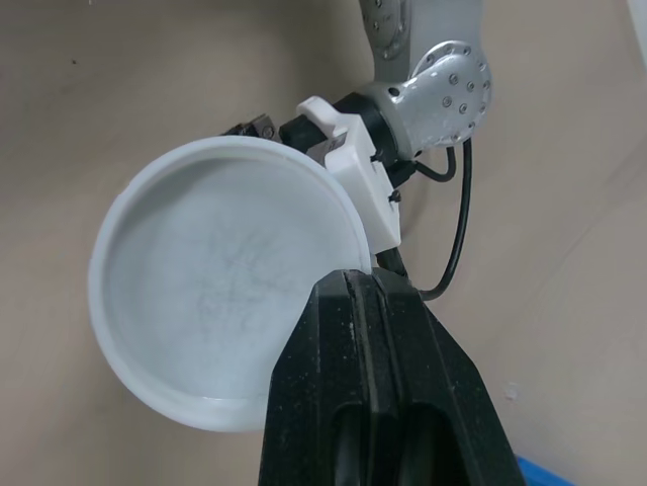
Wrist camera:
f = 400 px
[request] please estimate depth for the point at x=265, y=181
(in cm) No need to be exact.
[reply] 10 cm
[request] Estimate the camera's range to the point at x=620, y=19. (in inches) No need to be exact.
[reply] 17 in
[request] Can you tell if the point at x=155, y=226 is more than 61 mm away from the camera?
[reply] yes
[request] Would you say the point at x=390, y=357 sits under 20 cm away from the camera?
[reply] yes
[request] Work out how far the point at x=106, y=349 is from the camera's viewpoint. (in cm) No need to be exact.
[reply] 9 cm
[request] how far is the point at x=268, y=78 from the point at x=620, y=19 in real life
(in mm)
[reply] 452 mm
